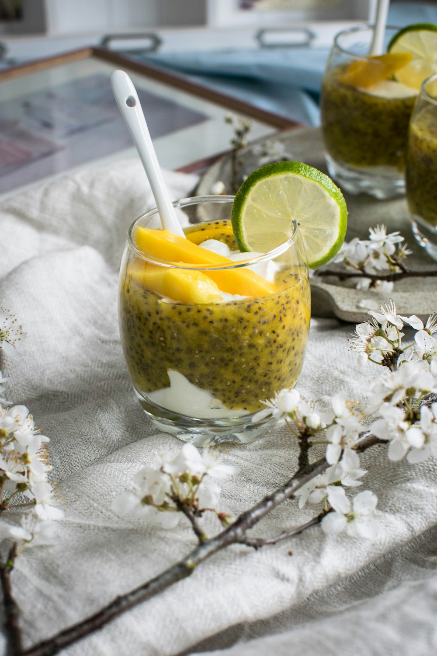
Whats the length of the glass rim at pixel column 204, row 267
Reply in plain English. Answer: 73 mm.
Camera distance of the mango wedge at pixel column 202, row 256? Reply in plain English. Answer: Somewhere near 441 mm.
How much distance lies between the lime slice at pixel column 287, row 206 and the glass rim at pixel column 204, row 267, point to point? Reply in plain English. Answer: Approximately 61 mm.
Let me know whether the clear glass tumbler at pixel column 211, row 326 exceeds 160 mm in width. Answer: no
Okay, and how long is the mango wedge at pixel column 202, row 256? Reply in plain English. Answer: Approximately 61 mm.
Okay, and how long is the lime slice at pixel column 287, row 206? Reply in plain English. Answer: I'd guess 49 mm.
